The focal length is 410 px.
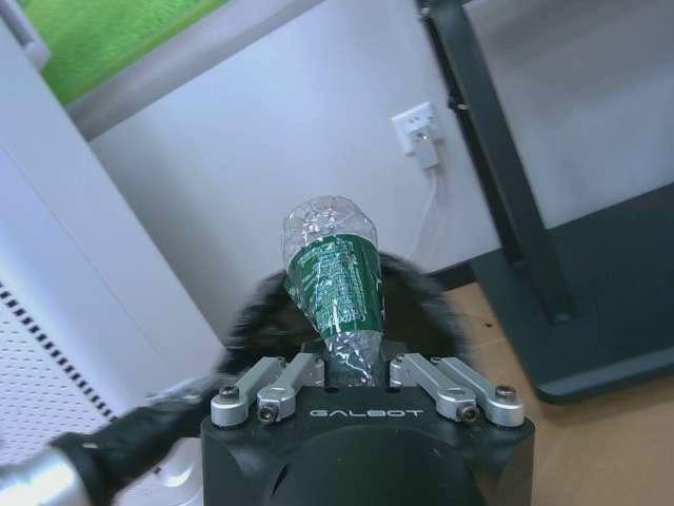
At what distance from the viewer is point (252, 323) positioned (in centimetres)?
39.1

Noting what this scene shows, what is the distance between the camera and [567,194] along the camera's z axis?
0.894m

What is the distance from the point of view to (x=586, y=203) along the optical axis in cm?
89.7

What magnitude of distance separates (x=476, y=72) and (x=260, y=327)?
0.457 m

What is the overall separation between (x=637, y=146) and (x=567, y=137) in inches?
5.59

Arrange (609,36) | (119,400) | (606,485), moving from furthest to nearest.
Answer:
(609,36), (119,400), (606,485)

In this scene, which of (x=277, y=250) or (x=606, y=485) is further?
(x=277, y=250)

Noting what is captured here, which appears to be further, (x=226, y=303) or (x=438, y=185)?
(x=226, y=303)

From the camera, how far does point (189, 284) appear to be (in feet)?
3.634

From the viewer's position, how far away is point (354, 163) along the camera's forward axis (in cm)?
92.2

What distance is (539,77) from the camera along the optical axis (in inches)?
31.68

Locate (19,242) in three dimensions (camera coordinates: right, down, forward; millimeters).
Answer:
(-402, -17, 526)

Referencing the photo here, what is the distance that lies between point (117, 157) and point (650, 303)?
1.091m

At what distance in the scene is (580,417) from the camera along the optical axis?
58.8cm

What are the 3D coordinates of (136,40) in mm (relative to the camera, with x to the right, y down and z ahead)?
(-412, -455, 860)

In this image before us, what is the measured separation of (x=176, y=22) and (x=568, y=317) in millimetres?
917

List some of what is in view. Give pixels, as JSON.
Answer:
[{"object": "small green bottle", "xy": [334, 279]}]

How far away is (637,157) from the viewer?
0.847m
